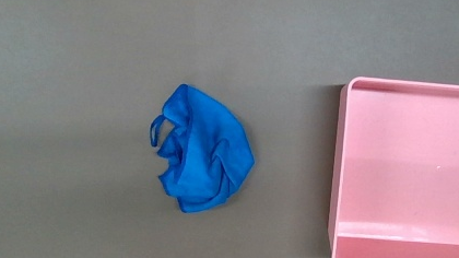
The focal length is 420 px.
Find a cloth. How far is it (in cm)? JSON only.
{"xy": [207, 151], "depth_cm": 57.7}
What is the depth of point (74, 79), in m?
0.596
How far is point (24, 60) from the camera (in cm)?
59.3
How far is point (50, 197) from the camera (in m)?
0.613
